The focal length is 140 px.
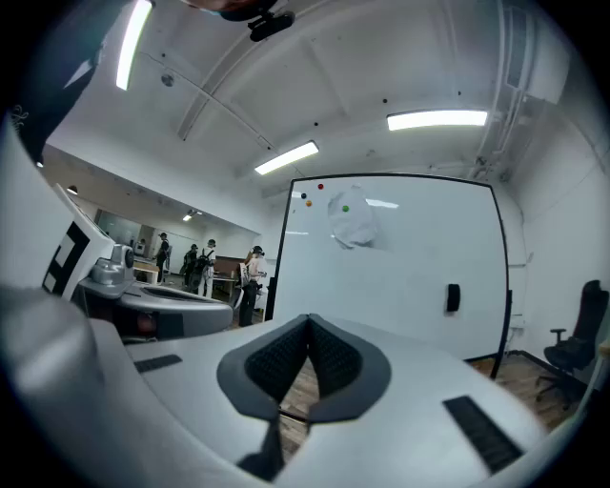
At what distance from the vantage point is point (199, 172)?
2263 mm

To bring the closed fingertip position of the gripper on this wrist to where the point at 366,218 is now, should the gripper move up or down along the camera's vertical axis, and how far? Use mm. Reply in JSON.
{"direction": "up", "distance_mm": 162}

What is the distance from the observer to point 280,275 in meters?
0.712

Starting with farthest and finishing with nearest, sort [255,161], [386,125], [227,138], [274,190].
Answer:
[274,190] → [255,161] → [227,138] → [386,125]

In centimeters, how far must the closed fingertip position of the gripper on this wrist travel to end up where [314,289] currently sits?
56.5

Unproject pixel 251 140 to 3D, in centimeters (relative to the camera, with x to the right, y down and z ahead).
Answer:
(-101.3, -184.6, 217.0)

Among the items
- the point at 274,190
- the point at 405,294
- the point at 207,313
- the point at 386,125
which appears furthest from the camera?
the point at 274,190

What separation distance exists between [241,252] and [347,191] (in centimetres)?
371.8

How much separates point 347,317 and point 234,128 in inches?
114.97

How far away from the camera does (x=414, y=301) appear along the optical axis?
0.501 m

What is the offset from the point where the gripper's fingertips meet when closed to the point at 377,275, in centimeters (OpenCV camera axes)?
(31.1, 8.9, 47.1)

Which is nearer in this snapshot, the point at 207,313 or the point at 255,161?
the point at 207,313

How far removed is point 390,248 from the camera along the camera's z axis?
587 mm

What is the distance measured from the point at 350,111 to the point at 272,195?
2.585m

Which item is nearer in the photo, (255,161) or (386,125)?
(386,125)

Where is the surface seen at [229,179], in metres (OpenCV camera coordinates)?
(-1.759, -1.428, 2.850)

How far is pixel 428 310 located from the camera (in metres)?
0.470

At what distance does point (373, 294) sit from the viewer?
22.19 inches

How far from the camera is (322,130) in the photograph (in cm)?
196.4

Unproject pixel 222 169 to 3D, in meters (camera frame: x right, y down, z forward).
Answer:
(-1.844, -1.607, 2.659)

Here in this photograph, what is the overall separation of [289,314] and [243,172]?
3.329m

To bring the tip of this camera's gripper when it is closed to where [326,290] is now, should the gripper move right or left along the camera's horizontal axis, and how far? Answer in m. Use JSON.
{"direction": "right", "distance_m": 0.093}

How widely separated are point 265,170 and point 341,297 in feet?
7.852

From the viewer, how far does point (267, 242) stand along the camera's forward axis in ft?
12.446

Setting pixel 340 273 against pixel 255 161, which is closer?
pixel 340 273

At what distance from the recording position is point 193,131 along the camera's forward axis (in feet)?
5.657

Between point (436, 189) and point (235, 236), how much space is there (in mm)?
4373
